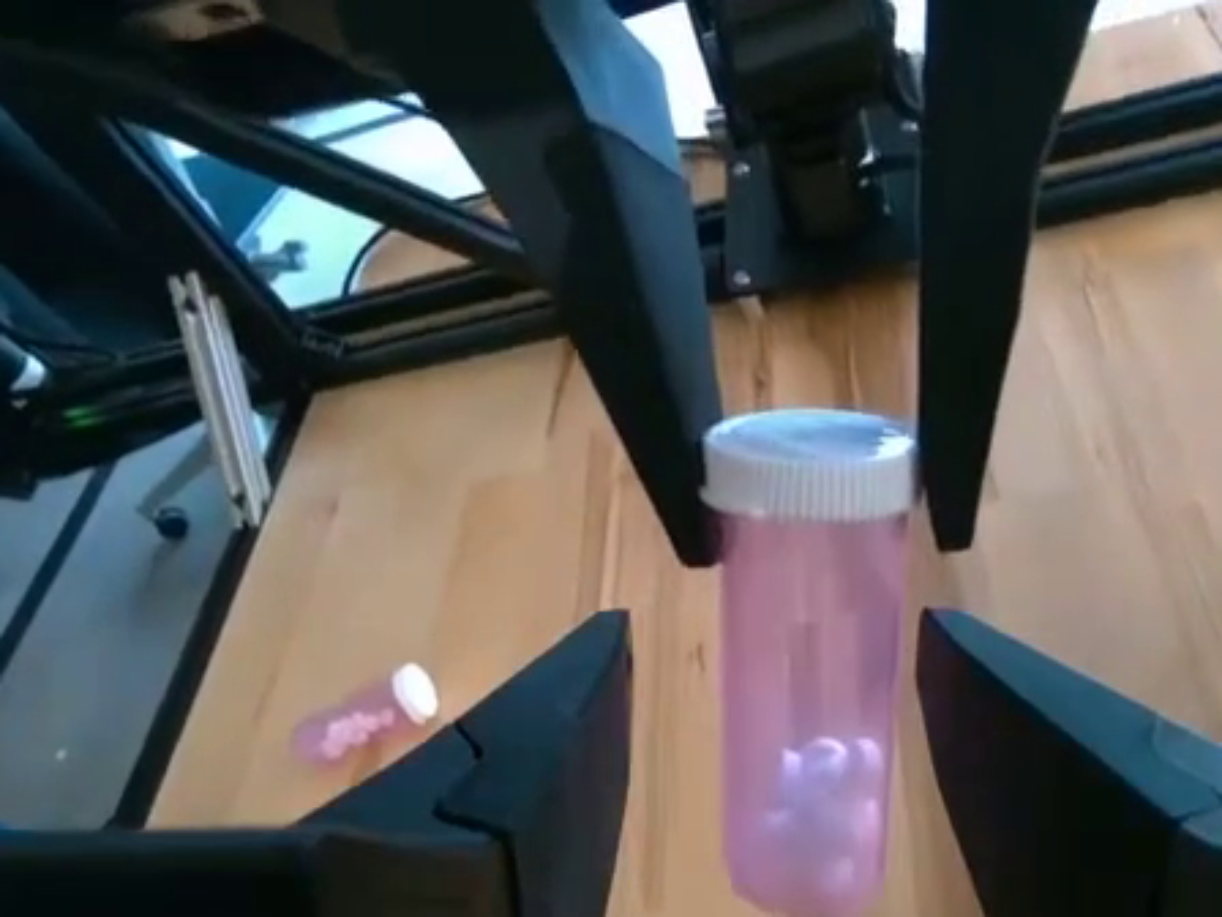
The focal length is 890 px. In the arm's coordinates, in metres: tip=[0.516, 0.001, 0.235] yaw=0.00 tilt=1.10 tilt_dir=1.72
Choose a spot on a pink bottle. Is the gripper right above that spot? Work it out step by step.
Pink bottle: at (811, 468)
Going straight down, the gripper lands at: (790, 640)
Error right in the image ≈ 0.008 m
Error up in the image ≈ 0.007 m
Image right, in the arm's axes = (cos(yaw), sin(yaw)) = (cos(0.00), sin(0.00)) = (1.000, 0.000)
Image up, in the arm's axes = (-sin(yaw), cos(yaw)) = (0.000, 1.000)
Move = error right × image right + error up × image up = 0.008 × (1.000, 0.000) + 0.007 × (0.000, 1.000) = (0.008, 0.007) m
Goal = tip + move = (0.516, 0.001) + (0.008, 0.007) = (0.524, 0.008) m
Length of the move = √(0.008² + 0.007²) = 0.011 m
Lined up (within 0.02 m)? 0.011 < 0.02, so yes
